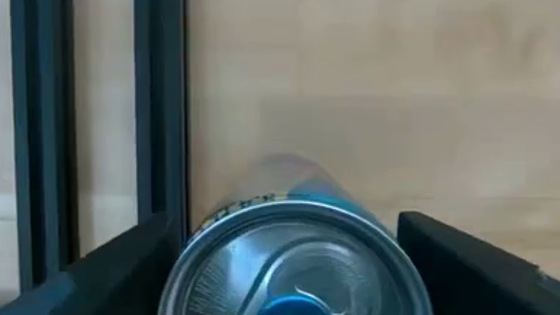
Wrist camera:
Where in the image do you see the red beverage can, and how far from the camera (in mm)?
no red beverage can visible
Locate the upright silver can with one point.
(292, 311)
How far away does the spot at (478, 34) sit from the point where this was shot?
approximately 218 millimeters
